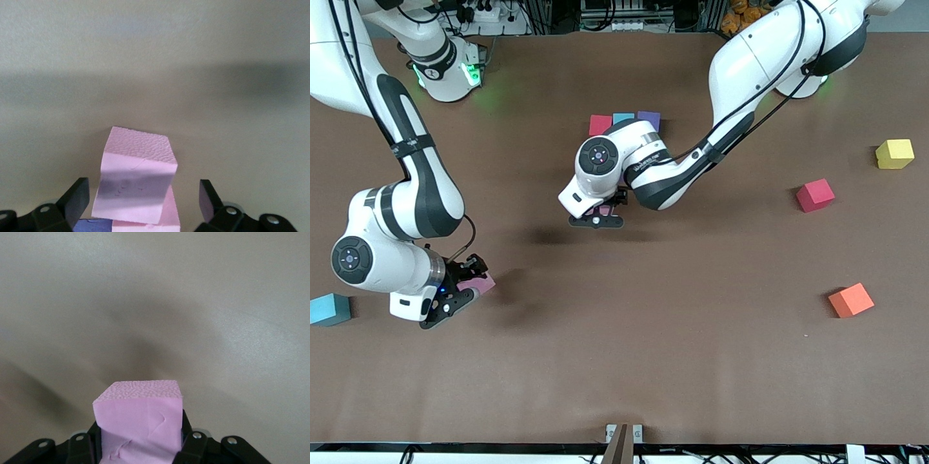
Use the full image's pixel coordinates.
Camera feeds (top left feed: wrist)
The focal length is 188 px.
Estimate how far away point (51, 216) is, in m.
0.097
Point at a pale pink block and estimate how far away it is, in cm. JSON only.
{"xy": [138, 176], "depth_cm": 14.5}
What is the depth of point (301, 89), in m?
0.199
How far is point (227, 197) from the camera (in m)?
0.235
